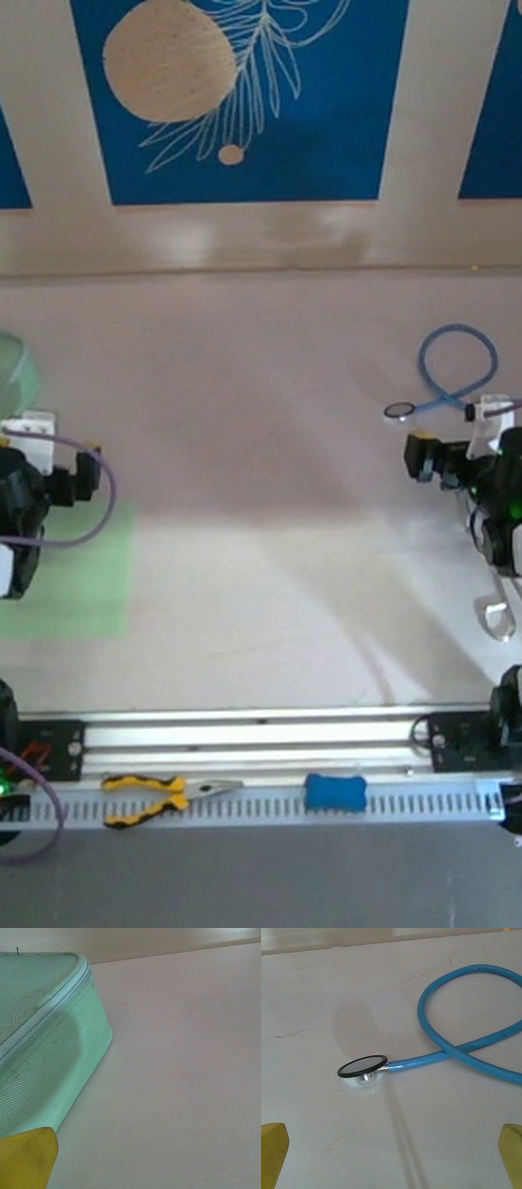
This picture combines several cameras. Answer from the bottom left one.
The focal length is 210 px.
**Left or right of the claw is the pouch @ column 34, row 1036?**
left

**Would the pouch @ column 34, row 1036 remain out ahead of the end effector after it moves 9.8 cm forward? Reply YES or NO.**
NO

